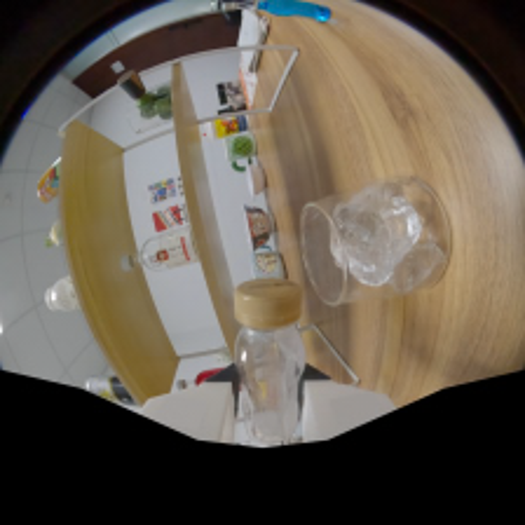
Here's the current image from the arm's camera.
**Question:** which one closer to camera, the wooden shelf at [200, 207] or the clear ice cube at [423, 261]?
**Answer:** the clear ice cube

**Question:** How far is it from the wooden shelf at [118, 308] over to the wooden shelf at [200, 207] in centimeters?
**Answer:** 20.5 centimeters

